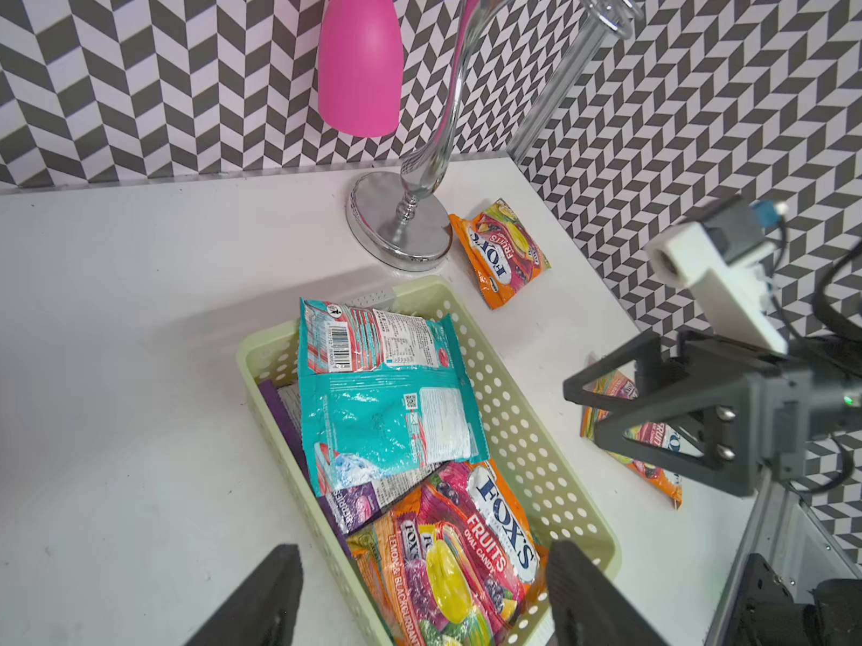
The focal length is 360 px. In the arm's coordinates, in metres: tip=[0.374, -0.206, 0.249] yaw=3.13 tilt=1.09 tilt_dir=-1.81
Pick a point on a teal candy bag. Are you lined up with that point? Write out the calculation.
Teal candy bag: pixel (389, 405)
Going straight down, the gripper lands at: (281, 575)
Offset right in the image: about 0.060 m
Offset up in the image: about 0.114 m
Image right, in the arm's axes = (cos(yaw), sin(yaw)) = (cos(3.13), sin(3.13)) = (-1.000, 0.012)
Image up, in the arm's axes = (-sin(yaw), cos(yaw)) = (-0.012, -1.000)
Move = offset right * image right + offset up * image up = 0.060 * (-1.000, 0.012) + 0.114 * (-0.012, -1.000) = (-0.061, -0.113) m
New position = tip + move = (0.374, -0.206) + (-0.061, -0.113) = (0.313, -0.319) m
Distance to move = sqrt((-0.061)^2 + (-0.113)^2) = 0.128 m
Lined up (within 0.02 m)? 0.128 >= 0.02, so no
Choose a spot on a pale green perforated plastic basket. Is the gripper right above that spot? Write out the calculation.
Pale green perforated plastic basket: pixel (561, 510)
Going straight down, the gripper lands at: (281, 575)
Offset right in the image: about 0.244 m
Offset up in the image: about 0.053 m
Image right, in the arm's axes = (cos(yaw), sin(yaw)) = (cos(3.13), sin(3.13)) = (-1.000, 0.012)
Image up, in the arm's axes = (-sin(yaw), cos(yaw)) = (-0.012, -1.000)
Move = offset right * image right + offset up * image up = 0.244 * (-1.000, 0.012) + 0.053 * (-0.012, -1.000) = (-0.245, -0.050) m
New position = tip + move = (0.374, -0.206) + (-0.245, -0.050) = (0.129, -0.256) m
Distance to move = sqrt((-0.245)^2 + (-0.050)^2) = 0.250 m
Lined up (within 0.02 m)? 0.250 >= 0.02, so no
